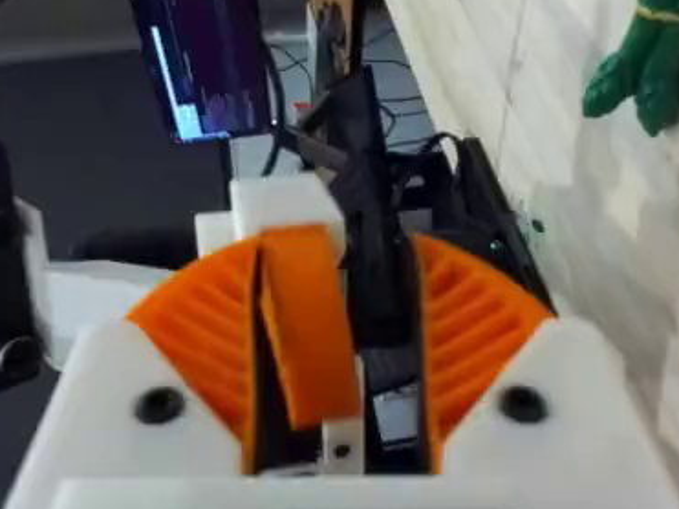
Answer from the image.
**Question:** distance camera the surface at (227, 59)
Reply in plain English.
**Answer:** I'd say 2.36 m.

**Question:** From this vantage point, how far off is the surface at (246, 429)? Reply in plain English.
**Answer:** The depth is 0.13 m.

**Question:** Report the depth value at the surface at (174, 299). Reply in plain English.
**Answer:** About 0.16 m from the camera.

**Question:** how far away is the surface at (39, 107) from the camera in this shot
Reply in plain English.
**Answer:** 2.37 m or so.

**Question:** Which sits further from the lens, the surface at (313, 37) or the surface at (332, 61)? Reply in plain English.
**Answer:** I think the surface at (313, 37).

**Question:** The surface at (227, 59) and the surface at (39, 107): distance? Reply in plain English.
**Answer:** They're about 0.70 m apart.

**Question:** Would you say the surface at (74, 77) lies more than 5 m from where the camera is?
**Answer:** nope

